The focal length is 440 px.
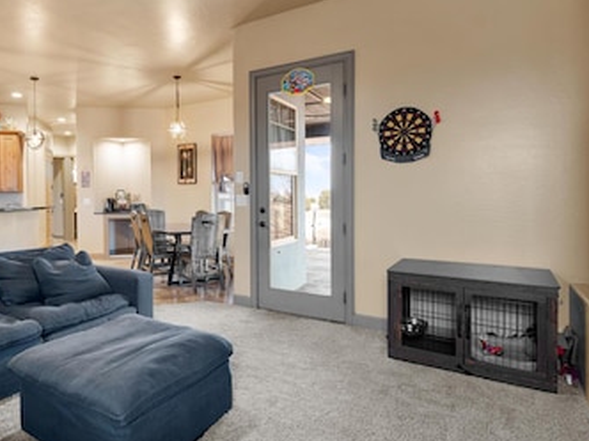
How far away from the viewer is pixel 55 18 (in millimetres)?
3876

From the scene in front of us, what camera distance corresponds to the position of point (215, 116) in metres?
7.52

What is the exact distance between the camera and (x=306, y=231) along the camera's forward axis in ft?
14.4

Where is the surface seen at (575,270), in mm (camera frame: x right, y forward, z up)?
(1829, 3427, -328)

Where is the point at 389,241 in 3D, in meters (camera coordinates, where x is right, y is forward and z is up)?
(0.72, 3.88, -0.17)

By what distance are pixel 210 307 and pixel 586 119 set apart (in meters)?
3.41

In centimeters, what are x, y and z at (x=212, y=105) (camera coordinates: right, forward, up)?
(-155, 756, 206)

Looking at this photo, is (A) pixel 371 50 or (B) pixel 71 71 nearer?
(A) pixel 371 50

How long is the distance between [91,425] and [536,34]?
370 centimetres

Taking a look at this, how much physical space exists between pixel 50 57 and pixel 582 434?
595 cm

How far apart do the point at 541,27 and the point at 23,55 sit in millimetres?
5267

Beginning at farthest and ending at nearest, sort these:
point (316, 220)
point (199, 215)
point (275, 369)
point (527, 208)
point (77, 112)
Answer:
point (77, 112)
point (199, 215)
point (316, 220)
point (527, 208)
point (275, 369)

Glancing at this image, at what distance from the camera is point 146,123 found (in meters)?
7.95

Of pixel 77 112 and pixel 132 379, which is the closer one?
pixel 132 379

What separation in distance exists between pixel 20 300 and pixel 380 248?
285 cm

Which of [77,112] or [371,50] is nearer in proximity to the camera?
[371,50]

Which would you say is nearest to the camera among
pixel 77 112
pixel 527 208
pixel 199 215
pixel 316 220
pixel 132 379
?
pixel 132 379

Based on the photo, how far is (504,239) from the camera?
3.58 meters

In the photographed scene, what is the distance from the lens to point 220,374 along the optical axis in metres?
2.23

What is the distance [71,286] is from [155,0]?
2633mm

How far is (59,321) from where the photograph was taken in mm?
2542

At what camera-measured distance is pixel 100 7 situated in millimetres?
3750

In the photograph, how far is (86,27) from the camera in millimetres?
4150
